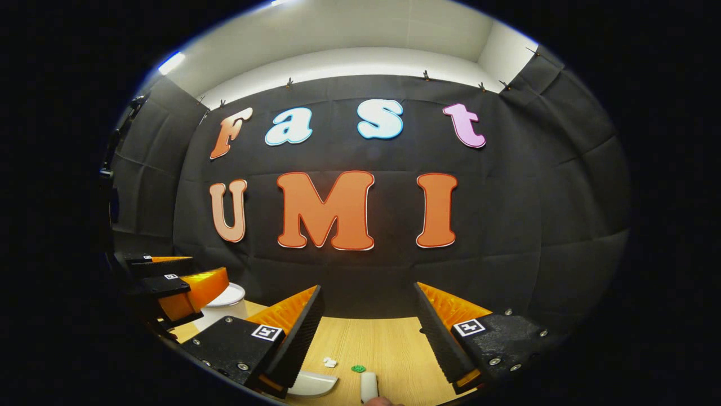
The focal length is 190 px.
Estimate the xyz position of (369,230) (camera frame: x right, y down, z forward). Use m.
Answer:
(0.028, 0.098, 0.659)

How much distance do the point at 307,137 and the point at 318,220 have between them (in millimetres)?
415

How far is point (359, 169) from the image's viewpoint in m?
0.69

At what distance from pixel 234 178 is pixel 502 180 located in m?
1.29

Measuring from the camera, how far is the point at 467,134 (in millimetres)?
691

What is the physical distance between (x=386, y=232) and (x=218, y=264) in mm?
890

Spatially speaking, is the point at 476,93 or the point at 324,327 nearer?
the point at 324,327

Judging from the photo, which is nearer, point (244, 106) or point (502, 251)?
point (502, 251)

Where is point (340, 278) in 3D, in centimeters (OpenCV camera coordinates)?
(-8.3, 31.3, 65.3)

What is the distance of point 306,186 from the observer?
0.68m

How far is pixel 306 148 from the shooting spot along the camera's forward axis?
0.71 meters

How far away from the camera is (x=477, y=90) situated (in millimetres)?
725

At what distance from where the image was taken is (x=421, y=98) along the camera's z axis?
71.8cm

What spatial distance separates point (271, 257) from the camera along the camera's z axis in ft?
2.22

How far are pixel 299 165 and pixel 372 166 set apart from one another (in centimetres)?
29.9

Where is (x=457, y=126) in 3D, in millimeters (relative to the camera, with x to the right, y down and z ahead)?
(457, -442, 696)

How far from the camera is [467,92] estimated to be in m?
0.72

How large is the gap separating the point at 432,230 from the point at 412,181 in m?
0.23

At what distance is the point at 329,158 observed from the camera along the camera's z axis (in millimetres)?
696

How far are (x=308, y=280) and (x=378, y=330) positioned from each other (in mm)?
368
